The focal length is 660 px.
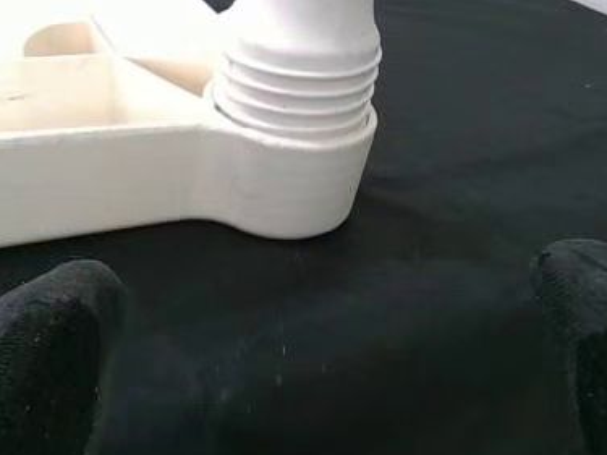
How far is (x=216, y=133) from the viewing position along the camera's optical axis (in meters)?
0.212

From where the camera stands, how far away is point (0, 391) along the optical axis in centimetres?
6.7

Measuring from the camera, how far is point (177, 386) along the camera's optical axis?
0.172 meters

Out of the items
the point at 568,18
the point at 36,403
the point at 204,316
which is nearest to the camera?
the point at 36,403

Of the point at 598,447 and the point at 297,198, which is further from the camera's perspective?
the point at 297,198

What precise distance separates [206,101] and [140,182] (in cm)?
3.5

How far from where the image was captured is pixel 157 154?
0.697 feet

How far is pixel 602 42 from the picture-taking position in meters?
0.509

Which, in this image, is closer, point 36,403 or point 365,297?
point 36,403

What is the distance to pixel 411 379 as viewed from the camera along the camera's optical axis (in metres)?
0.202

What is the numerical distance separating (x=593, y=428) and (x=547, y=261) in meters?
0.024

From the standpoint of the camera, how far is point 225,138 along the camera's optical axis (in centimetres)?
21.2

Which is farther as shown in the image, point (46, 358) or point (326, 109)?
point (326, 109)

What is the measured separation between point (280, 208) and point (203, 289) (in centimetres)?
3.9

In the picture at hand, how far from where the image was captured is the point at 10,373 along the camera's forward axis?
69 mm

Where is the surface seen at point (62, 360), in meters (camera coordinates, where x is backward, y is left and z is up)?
(-0.077, 0.029, -0.016)

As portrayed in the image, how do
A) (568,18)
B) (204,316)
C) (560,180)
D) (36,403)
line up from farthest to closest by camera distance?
(568,18) > (560,180) > (204,316) > (36,403)

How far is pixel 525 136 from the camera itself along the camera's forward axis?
33.9 centimetres

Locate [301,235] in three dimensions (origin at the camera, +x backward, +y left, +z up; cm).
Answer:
(-23.2, 0.1, -0.3)

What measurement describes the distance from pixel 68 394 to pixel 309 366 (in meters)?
0.116

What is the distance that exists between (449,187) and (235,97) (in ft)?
0.377

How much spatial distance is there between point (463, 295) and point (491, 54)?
27.1 cm

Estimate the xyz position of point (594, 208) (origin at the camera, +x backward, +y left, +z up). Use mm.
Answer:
(-287, -127, 8)
